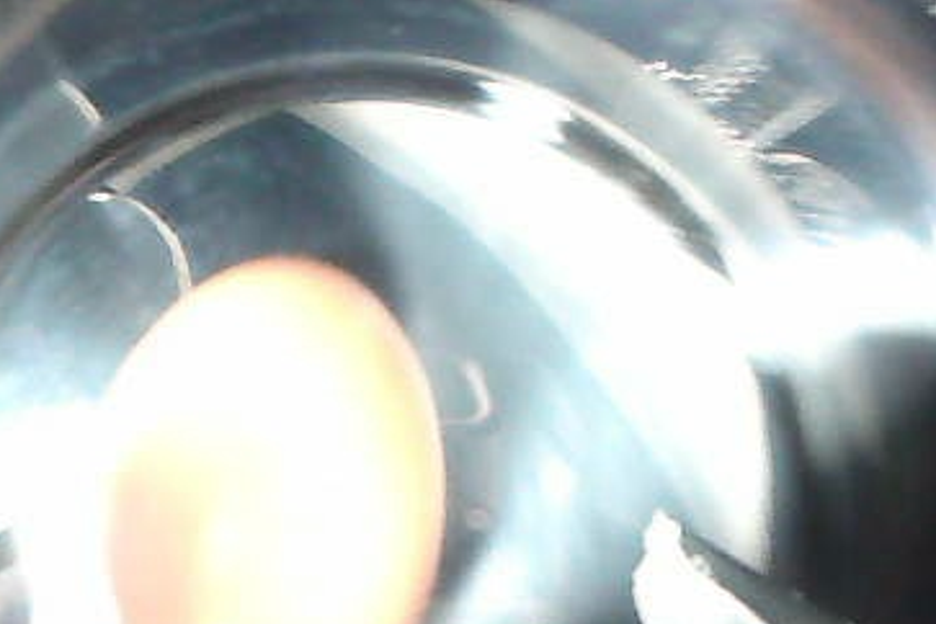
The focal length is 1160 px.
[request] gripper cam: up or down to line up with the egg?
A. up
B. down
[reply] A. up
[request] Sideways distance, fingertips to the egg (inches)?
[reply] left 0.3 inches
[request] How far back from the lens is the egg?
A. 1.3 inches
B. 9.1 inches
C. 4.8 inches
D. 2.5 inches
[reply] C. 4.8 inches
